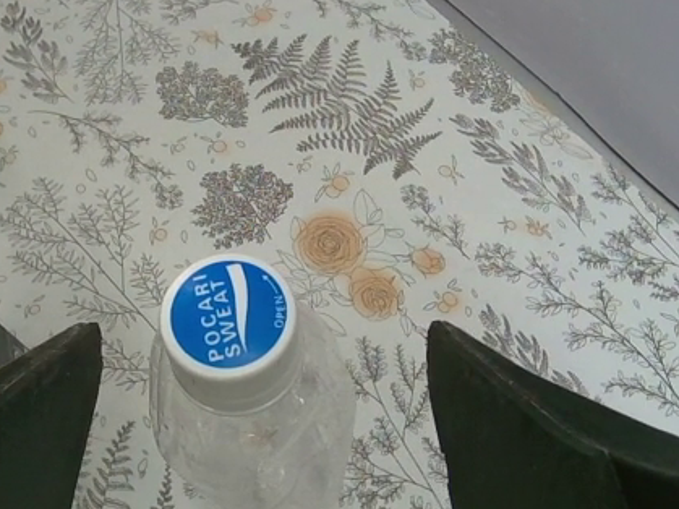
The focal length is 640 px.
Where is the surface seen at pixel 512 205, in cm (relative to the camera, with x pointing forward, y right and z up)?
(40.1, 10.4, 3.0)

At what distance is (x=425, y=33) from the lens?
46.5 centimetres

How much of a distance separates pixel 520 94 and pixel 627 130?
0.234ft

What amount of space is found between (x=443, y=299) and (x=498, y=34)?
0.711ft

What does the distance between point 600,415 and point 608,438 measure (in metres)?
0.010

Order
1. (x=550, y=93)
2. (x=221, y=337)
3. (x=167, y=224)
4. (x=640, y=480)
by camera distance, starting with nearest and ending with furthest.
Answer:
(x=640, y=480)
(x=221, y=337)
(x=167, y=224)
(x=550, y=93)

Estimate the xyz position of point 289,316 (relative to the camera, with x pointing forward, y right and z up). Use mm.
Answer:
(132, -11, -13)

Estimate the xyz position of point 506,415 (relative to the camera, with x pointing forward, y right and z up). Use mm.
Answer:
(103, 26, -25)

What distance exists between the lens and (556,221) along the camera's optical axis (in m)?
0.398

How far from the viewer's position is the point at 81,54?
43.3 cm

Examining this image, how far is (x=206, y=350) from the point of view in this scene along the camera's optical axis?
128 millimetres

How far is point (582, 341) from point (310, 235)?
16.2cm

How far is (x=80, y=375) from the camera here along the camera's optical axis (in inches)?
4.99

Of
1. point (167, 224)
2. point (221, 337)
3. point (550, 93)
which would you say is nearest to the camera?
point (221, 337)

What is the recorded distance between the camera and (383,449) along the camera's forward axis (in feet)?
1.068

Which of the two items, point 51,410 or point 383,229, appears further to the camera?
point 383,229

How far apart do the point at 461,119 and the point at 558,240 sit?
0.335 feet

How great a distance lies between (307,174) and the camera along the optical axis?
1.312 ft

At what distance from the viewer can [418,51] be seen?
1.499ft

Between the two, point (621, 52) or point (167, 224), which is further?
point (621, 52)

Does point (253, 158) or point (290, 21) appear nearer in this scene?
point (253, 158)

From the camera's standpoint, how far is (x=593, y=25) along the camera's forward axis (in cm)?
41.9

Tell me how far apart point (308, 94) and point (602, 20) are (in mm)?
187
